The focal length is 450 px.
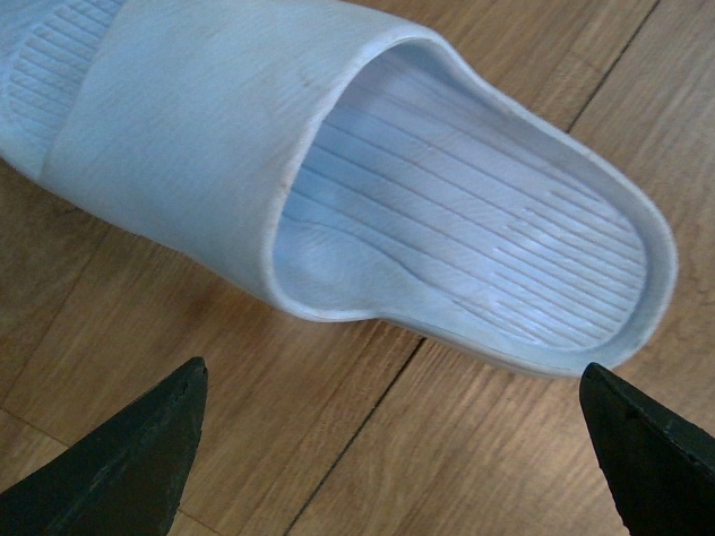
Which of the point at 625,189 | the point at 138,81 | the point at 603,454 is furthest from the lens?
the point at 625,189

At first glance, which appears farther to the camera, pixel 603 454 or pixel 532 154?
pixel 532 154

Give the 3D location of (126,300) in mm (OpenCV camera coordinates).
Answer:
(-85, 12, 165)

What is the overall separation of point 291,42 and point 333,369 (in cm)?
11.1

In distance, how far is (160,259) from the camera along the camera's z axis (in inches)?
6.49

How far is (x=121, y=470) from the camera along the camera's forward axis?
0.220 ft

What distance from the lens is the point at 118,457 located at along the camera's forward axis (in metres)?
0.07

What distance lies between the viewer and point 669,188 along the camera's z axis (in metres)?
0.17

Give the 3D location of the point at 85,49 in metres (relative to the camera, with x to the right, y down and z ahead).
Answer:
(-0.085, -0.069, 0.141)

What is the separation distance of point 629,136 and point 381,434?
0.15m

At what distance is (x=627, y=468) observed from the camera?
0.272 feet

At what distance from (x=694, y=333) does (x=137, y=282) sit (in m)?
0.21

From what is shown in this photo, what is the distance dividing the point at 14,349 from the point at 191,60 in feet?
0.43

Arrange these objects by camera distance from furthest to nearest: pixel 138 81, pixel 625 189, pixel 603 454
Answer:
pixel 625 189
pixel 138 81
pixel 603 454

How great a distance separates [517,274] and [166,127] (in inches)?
4.42

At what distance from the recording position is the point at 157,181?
112 mm

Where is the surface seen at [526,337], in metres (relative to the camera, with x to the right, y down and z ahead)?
(0.056, 0.023, 0.148)

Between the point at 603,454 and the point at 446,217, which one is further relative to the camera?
the point at 446,217

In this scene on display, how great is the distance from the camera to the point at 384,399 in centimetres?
17.0

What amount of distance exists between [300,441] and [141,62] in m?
0.14

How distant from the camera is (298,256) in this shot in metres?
0.14

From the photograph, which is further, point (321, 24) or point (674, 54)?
point (674, 54)

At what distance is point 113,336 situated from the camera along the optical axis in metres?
0.17
